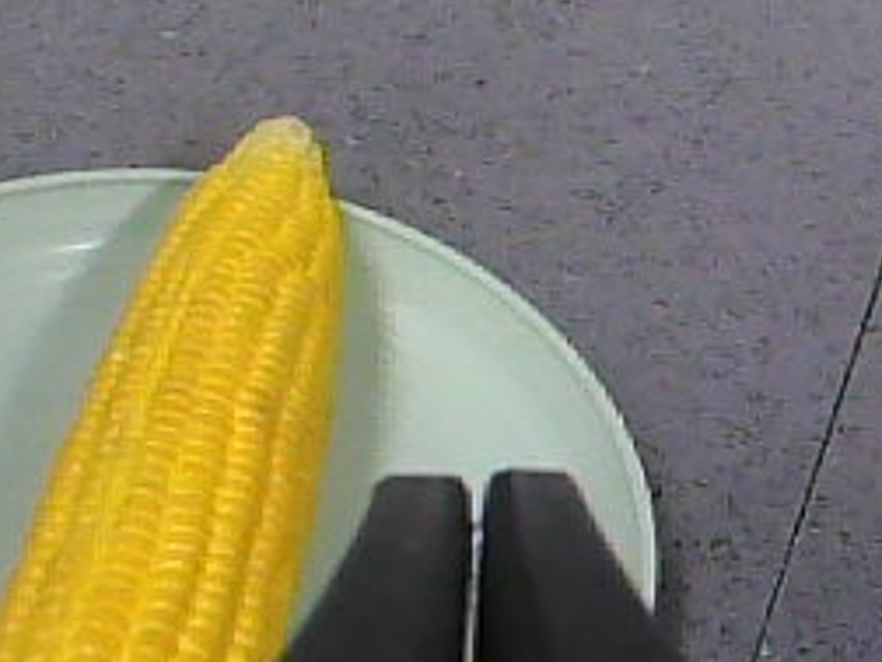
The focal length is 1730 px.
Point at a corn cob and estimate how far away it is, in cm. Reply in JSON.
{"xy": [138, 628], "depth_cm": 28.7}
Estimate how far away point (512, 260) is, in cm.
45.9
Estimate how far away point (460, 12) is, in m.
0.552
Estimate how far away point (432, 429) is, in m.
0.391
